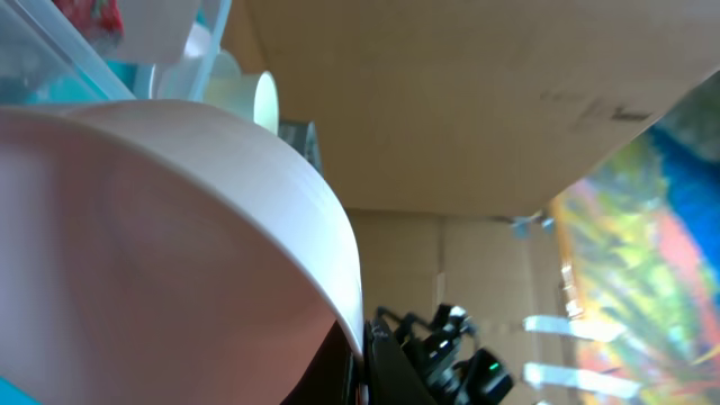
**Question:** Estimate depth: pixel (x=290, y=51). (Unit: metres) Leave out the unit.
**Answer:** 0.64

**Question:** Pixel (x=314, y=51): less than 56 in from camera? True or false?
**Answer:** True

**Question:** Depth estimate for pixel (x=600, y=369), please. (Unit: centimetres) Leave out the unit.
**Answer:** 114

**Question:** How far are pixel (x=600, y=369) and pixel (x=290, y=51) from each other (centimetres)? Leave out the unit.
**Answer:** 128

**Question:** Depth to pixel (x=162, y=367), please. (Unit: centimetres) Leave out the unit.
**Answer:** 13

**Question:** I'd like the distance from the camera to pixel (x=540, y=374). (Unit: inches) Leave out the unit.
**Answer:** 44

